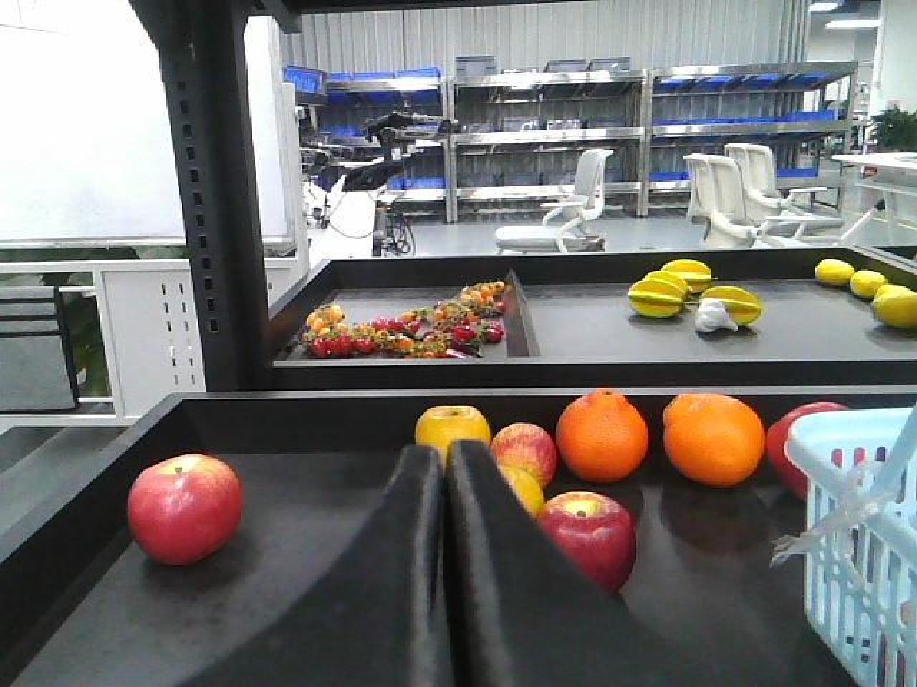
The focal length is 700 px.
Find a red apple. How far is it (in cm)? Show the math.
Pixel: (185, 507)
Edge pixels: (184, 454), (184, 564)
Size in pixels = 564 - 454 = 110 px
True size ≈ 9.3 cm
Depth = focal length · true size / size in pixels = 700 · 9.3 / 110 = 59.2 cm
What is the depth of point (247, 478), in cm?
77.1
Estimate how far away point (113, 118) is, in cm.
158.5
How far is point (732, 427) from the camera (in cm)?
69.3
